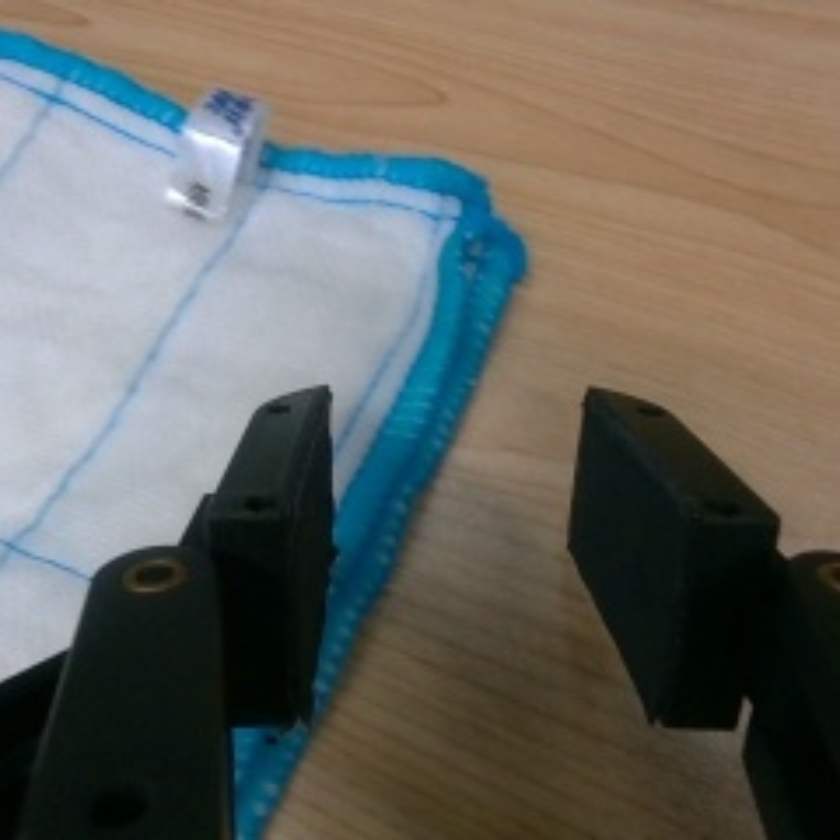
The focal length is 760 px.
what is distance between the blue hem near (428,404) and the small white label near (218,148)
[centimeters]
6 centimeters
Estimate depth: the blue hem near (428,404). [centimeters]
13 centimeters
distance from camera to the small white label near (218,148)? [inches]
6 inches
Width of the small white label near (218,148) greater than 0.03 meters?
No
